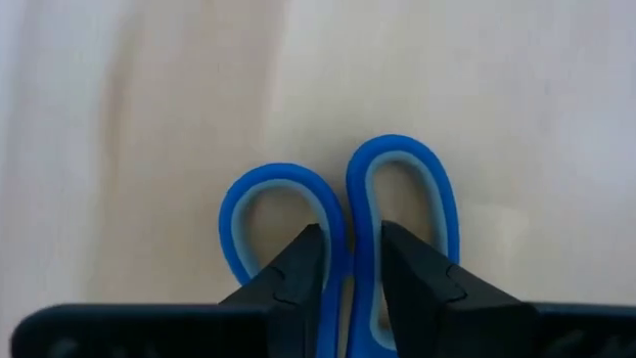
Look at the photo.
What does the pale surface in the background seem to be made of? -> It seems to be made of light-coloured wood.
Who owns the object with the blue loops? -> Can't tell from the photo
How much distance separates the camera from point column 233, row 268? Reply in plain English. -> The z-distance from the camera to point column 233, row 268 is 9.8 cm.
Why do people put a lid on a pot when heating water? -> A lid keeps the heat in, so the water boils sooner.
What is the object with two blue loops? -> A pair of scissors
